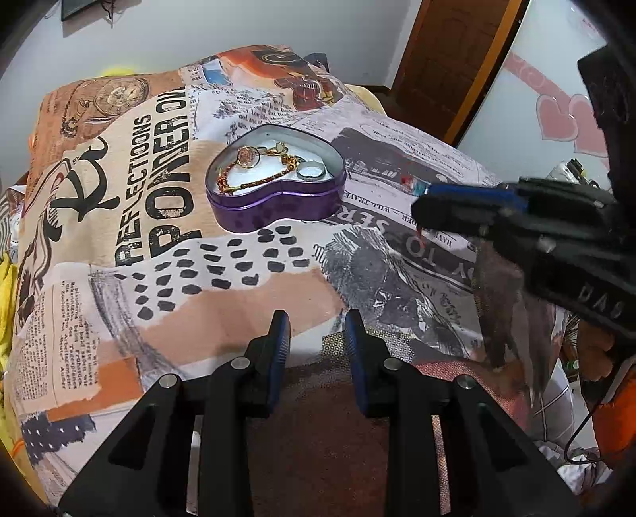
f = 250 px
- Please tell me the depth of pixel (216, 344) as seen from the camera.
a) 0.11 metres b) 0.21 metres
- a) 0.11 metres
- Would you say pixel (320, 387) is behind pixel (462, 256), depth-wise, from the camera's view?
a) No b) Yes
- a) No
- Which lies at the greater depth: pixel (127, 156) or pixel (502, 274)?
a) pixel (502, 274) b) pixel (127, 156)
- b) pixel (127, 156)
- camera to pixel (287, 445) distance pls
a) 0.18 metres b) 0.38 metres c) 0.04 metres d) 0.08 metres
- d) 0.08 metres
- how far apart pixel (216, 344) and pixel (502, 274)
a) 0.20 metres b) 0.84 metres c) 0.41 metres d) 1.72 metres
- a) 0.20 metres
